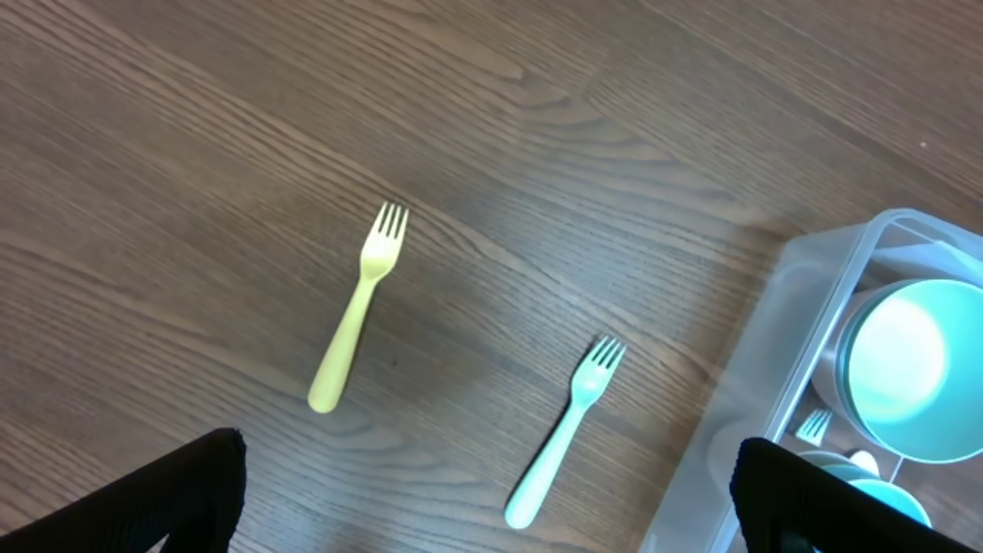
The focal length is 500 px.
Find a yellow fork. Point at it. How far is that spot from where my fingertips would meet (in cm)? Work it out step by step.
Where the fingertips would meet: pixel (488, 454), depth: about 9.5 cm
Yellow fork: pixel (384, 243), depth: about 36.2 cm
Forward = object depth - fingertip depth = 36.2 - 9.5 = 26.7 cm
Right of the fingertips: about -7.8 cm
Down from the fingertips: about -5.9 cm
Total distance = sqrt(forward^2 + right^2 + down^2) = sqrt(26.7^2 + (-7.8)^2 + (-5.9)^2) = 28.4 cm
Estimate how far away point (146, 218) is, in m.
0.359
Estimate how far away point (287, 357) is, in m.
0.366
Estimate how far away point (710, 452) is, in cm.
35.5
